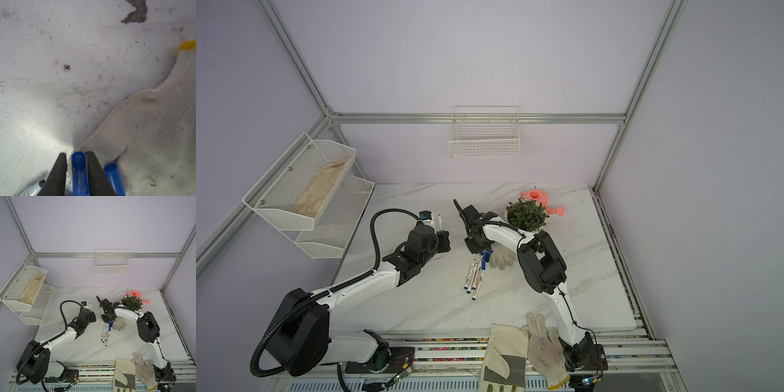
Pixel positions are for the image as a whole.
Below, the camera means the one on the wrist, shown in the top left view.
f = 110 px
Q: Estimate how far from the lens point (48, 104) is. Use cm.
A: 9.7cm
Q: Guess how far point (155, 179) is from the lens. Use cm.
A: 12.2cm
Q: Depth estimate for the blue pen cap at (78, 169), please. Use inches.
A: 3.6in
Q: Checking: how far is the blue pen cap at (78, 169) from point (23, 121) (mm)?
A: 65mm
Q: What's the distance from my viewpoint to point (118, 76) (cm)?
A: 10.3cm
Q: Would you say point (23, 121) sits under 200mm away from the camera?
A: Yep
